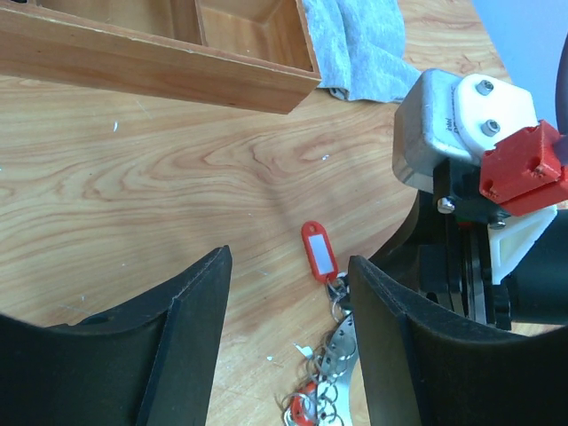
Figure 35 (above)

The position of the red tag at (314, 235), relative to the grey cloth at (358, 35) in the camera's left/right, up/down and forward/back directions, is 2 inches left, 8 inches down and 3 inches back.
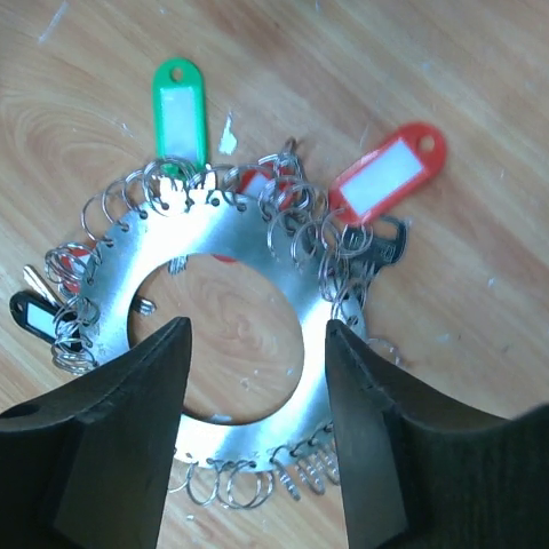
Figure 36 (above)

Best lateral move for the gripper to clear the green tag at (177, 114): right.
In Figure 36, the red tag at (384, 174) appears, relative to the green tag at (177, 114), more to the right.
